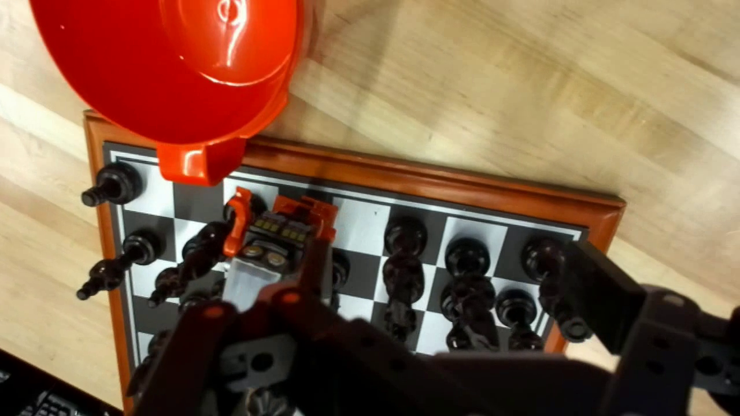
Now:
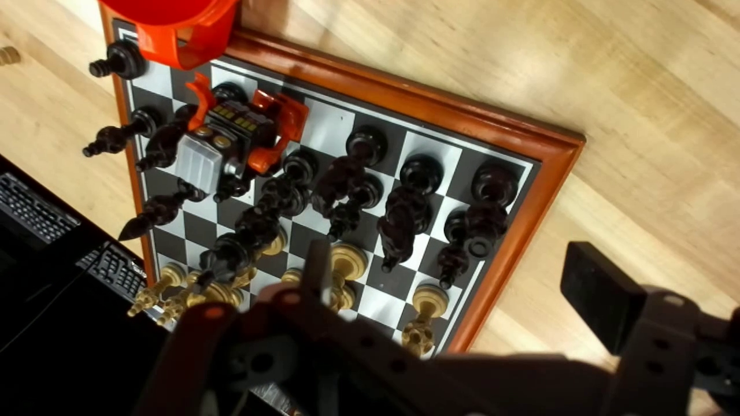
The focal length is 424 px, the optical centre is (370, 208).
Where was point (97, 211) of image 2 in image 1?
[61, 360]
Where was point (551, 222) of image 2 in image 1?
hidden
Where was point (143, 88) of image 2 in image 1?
[137, 210]
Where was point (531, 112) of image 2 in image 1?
[565, 182]
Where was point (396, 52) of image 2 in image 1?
[425, 141]
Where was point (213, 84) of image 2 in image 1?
[225, 197]
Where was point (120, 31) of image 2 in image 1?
[112, 154]
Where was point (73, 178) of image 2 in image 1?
[29, 326]
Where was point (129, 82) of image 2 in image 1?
[120, 206]
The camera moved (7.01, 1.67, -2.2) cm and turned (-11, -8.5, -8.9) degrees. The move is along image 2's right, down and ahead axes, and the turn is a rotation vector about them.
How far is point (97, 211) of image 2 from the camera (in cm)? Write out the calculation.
Same point in image 1: (61, 360)
Lens distortion: small
With the camera's turn undone = (61, 360) rotated by (11, 8.5, 8.9) degrees = (146, 226)
Parallax in x = 146 - 97 = 49 px
Pixels from centre = 146 - 370 = -224 px
Depth = (focal length * move right - pixels from centre * move ahead) / parallax = (424 * 7.01 - (-224) * (-2.2)) / 49 = (2972.24 - 492.8) / 49 = 2479.44 / 49 = 50.6 cm
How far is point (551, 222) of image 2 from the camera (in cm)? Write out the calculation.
Same point in image 1: hidden, so can't triangulate
Depth by eye ≈ 31.0 cm
